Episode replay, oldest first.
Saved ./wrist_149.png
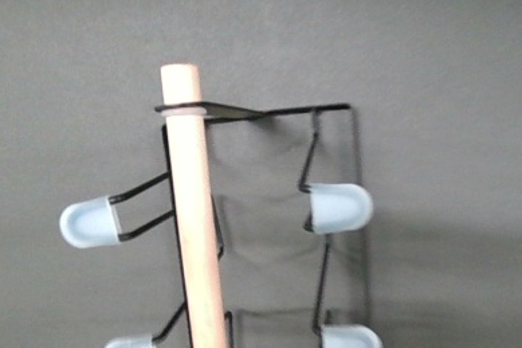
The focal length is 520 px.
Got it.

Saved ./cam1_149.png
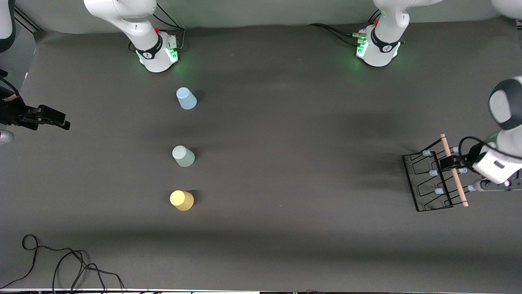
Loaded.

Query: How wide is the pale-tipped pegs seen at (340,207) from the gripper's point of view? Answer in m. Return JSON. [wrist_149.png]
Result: {"value_m": 0.025}
